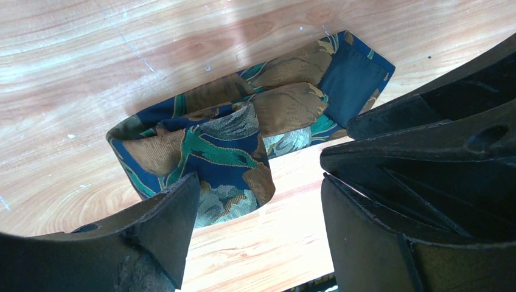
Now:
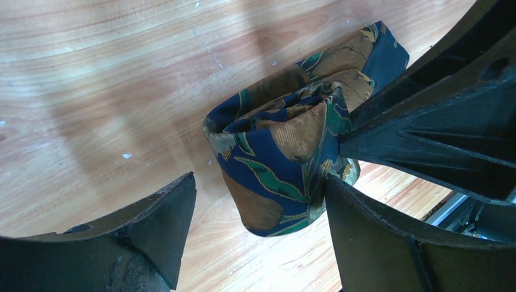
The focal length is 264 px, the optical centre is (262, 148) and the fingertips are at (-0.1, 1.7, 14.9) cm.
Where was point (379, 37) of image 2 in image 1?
[341, 48]
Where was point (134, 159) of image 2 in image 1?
[78, 139]
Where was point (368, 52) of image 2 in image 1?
[326, 64]
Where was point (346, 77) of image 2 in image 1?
[294, 91]
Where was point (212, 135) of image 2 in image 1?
[111, 140]
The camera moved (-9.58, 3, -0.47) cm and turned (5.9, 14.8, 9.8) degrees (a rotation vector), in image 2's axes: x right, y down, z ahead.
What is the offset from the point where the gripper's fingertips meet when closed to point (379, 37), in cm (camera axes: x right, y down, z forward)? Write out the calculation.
Same point in image 1: (341, 48)
Lens distortion: small
Corrected for the turn = (341, 48) rotated by (-5.9, -14.8, -9.8) degrees = (255, 75)
Shift in x = 255 − 379 = -124 px
Pixels from centre = 255 − 262 = -7 px
Depth = (focal length × move right − pixels from centre × move ahead) ÷ shift = (264 × (-9.58) − (-7) × (-0.47)) ÷ (-124) = (-2529.12 − 3.29) ÷ (-124) = -2532.41 ÷ (-124) = 20.4 cm
Right of the camera = (x − centre x) × depth ÷ focal length = (379 − 262) × 20.4 ÷ 264 = 9.0 cm
Down from the camera = (y − centre y) × depth ÷ focal length = (37 − 148) × 20.4 ÷ 264 = -8.6 cm
From the fingertips = (right, down, depth) − fingertips = (9.0, -8.6, 20.4) − (-0.1, 1.7, 14.9) = (9.1, -10.3, 5.5) cm
Between the fingers? no
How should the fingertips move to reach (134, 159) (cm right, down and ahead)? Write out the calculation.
Same point in image 1: (78, 139)
Lens distortion: small
Corrected for the turn = (78, 139) rotated by (-5.9, -14.8, -9.8) degrees = (-47, 215)
Shift in x = -47 − 134 = -181 px
Pixels from centre = -47 − 262 = -309 px
Depth = (focal length × move right − pixels from centre × move ahead) ÷ shift = (264 × (-9.58) − (-309) × (-0.47)) ÷ (-181) = (-2529.12 − 145.23) ÷ (-181) = -2674.35 ÷ (-181) = 14.8 cm
Right of the camera = (x − centre x) × depth ÷ focal length = (134 − 262) × 14.8 ÷ 264 = -7.2 cm
Down from the camera = (y − centre y) × depth ÷ focal length = (159 − 148) × 14.8 ÷ 264 = 0.6 cm
From the fingertips = (right, down, depth) − fingertips = (-7.2, 0.6, 14.8) − (-0.1, 1.7, 14.9) = (-7.1, -1.1, -0.1) cm
Between the fingers? no
